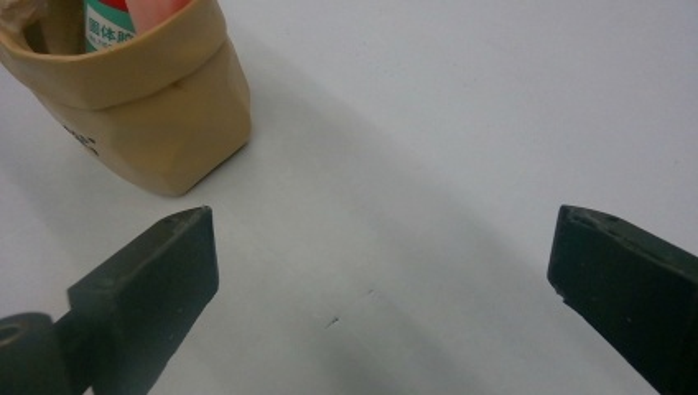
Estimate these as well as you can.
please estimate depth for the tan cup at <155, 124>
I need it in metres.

Its depth is about 0.122 m.

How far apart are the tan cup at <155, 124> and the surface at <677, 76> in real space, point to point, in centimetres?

Looks like 27.9 cm.

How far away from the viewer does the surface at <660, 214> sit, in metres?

About 0.164 m from the camera.

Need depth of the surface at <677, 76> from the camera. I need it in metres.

0.210 m or so.

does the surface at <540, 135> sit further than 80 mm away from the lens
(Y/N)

Y

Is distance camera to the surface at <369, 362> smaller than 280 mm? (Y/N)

Y

